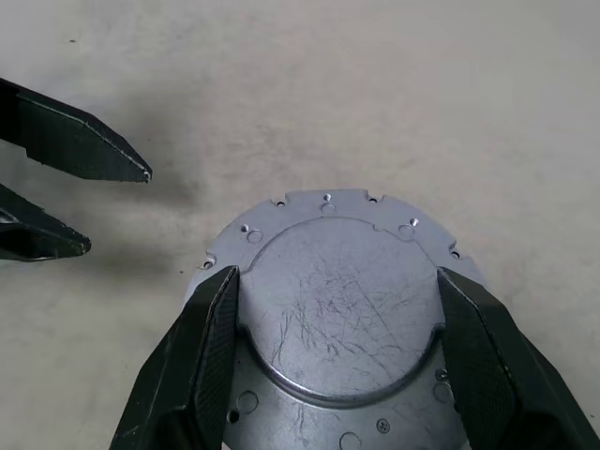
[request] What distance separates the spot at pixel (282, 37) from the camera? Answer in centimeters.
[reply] 25.5 cm.
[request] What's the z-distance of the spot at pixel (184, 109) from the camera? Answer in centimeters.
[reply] 21.6 cm.
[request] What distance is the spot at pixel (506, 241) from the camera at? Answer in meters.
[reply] 0.153 m.
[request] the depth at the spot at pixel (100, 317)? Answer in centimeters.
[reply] 14.3 cm.
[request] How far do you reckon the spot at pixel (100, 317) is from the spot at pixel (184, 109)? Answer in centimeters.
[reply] 12.8 cm.
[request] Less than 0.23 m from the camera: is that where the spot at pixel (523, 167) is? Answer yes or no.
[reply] Yes.
